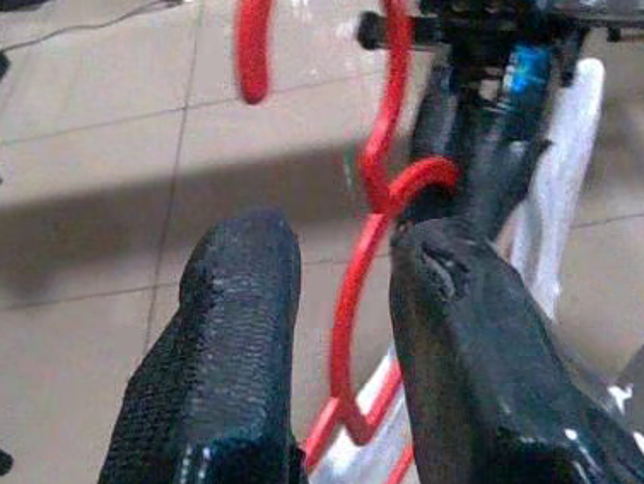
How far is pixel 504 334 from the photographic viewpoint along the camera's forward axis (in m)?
0.069

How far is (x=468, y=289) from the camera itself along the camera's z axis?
2.98 inches

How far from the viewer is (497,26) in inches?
7.96

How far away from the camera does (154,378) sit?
6.7cm

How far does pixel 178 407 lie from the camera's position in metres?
0.061

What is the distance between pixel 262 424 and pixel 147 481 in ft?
0.034

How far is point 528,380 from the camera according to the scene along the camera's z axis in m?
0.064

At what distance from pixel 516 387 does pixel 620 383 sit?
0.590 metres

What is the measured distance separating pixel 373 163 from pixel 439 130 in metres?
0.076

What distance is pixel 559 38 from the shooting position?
20.3 centimetres

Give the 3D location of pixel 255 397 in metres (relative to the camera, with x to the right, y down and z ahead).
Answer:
(-0.006, 0.014, 0.063)

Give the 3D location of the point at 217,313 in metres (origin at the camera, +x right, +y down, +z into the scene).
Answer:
(-0.011, 0.007, 0.071)

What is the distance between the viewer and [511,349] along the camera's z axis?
0.067 meters

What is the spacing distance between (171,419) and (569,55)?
0.605 ft

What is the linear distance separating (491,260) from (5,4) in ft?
2.202

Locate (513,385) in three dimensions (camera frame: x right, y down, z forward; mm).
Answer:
(17, 13, 64)

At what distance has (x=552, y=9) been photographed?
19.7 centimetres
